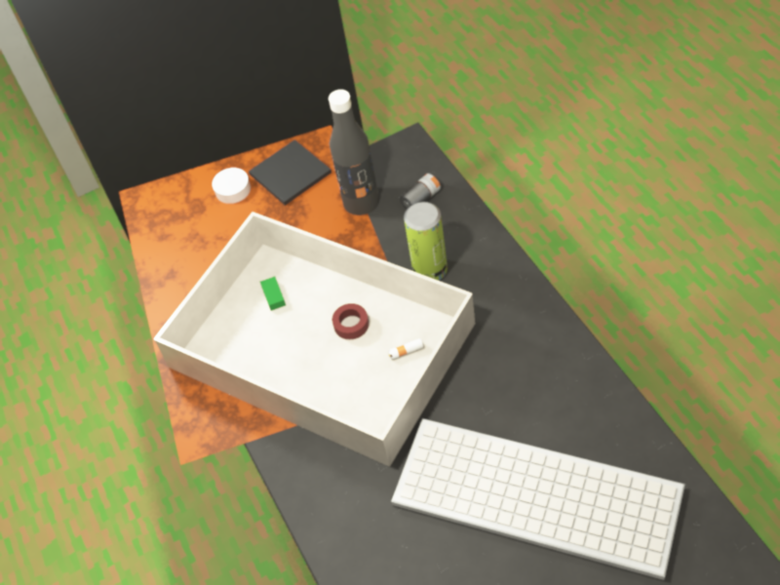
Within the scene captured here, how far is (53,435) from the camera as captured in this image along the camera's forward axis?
237.5 cm

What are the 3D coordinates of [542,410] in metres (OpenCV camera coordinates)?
(0.211, 0.164, 1.511)

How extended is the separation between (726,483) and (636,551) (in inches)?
33.27

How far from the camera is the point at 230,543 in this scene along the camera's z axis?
2175 mm

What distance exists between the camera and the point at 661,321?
2.365 meters

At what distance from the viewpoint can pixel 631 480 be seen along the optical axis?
4.655 ft

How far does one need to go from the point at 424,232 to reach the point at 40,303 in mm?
1365

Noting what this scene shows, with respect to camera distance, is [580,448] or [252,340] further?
[252,340]

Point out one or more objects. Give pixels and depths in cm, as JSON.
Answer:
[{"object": "keyboard", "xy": [541, 497], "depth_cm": 141.6}, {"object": "can", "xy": [426, 240], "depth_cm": 157.7}]

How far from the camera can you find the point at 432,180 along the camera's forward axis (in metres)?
1.745

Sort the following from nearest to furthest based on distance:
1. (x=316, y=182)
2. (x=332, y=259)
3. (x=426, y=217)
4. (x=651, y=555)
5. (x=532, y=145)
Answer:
(x=651, y=555), (x=426, y=217), (x=332, y=259), (x=316, y=182), (x=532, y=145)

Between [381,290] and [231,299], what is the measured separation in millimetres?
233

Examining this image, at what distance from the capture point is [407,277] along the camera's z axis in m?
1.597

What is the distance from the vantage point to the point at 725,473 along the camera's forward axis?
2139 millimetres

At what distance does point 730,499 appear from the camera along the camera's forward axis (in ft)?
6.908

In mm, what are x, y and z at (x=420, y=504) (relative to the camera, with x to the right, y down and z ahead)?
(40, 278, 1434)

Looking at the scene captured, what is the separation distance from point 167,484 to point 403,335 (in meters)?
0.885
